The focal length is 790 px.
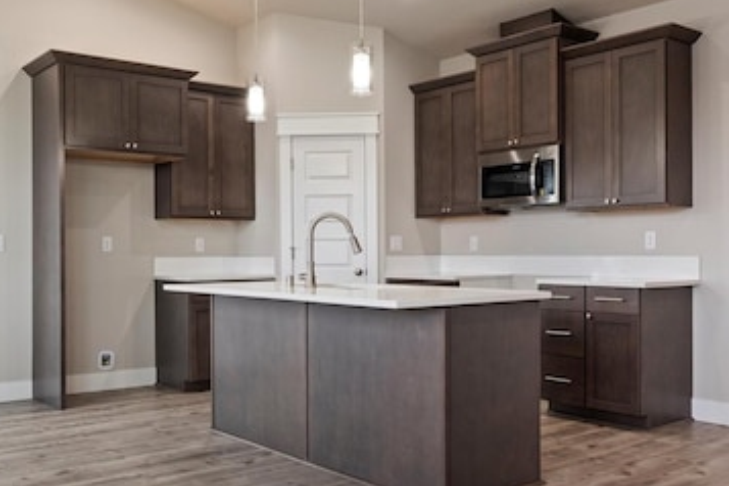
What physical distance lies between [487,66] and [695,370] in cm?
258

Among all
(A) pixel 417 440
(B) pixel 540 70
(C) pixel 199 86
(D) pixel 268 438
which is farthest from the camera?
(C) pixel 199 86

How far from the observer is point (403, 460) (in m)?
3.45

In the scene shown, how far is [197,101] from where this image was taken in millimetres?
6513

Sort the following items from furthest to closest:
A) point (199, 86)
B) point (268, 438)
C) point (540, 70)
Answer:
point (199, 86)
point (540, 70)
point (268, 438)

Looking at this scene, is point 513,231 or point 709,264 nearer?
point 709,264

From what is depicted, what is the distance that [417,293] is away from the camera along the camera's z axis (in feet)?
11.9

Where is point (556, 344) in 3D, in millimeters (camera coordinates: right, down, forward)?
(1267, 666, 5190)

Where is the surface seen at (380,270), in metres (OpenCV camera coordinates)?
(0.14, 0.23, 6.52)

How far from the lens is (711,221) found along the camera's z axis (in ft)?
16.4

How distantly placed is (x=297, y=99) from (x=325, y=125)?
1.07 feet

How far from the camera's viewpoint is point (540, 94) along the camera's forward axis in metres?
5.46

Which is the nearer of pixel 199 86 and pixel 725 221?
pixel 725 221

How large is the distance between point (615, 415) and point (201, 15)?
15.5 feet

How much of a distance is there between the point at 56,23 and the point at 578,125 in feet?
13.3

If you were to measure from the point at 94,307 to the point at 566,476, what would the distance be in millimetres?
4039

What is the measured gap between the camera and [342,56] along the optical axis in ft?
21.8

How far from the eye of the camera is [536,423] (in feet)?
11.9

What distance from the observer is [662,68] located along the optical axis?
4.87 metres

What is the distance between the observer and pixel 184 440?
4.58m

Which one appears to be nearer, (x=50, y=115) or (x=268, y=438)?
(x=268, y=438)

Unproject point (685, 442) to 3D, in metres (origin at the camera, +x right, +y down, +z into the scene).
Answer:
(1.81, 1.13, 4.45)

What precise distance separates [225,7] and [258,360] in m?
3.54
